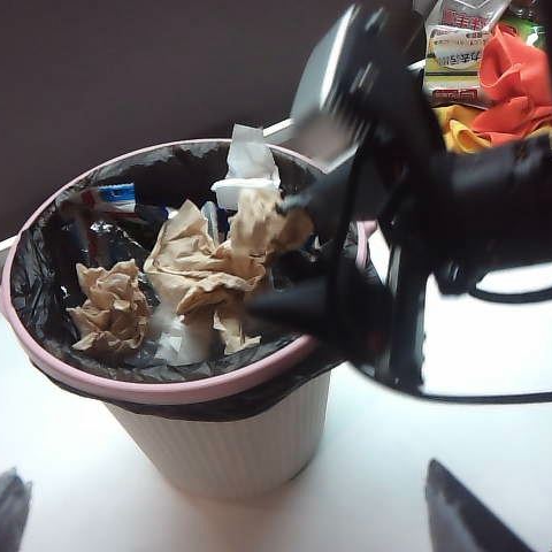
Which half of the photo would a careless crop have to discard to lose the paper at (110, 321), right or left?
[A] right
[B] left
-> B
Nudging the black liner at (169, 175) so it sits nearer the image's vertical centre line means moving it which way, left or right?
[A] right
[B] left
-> A
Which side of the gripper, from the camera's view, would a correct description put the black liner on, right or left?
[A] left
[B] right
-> A
